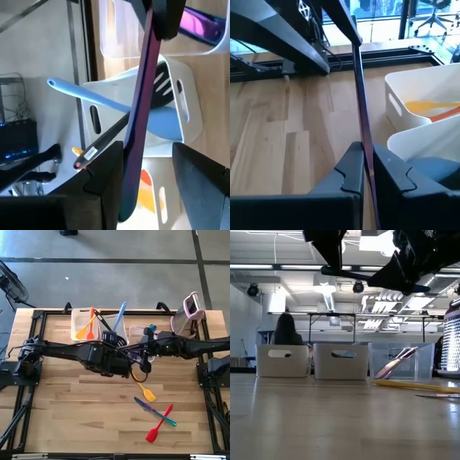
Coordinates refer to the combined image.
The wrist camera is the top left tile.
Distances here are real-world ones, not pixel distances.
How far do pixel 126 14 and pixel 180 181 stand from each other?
0.364 m

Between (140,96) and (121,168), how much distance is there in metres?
0.040

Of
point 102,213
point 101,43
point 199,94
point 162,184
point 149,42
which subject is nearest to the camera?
point 102,213

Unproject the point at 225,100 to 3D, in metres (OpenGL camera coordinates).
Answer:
(0.159, 0.022, -0.286)

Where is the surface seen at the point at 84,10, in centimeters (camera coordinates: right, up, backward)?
(-6.5, 22.8, -45.7)

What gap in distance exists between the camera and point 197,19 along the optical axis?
0.274 m

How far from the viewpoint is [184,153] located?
0.087 meters

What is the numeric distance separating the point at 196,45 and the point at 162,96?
0.299 ft

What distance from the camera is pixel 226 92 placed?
283 millimetres

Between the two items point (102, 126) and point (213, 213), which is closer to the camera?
point (213, 213)

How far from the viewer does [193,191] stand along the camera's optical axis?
2.99 inches

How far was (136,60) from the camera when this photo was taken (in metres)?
0.384

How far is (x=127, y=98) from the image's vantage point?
0.372 m

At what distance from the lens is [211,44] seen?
275 mm

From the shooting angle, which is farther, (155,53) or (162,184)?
(162,184)

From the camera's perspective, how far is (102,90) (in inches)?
15.36

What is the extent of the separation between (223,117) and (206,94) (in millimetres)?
42
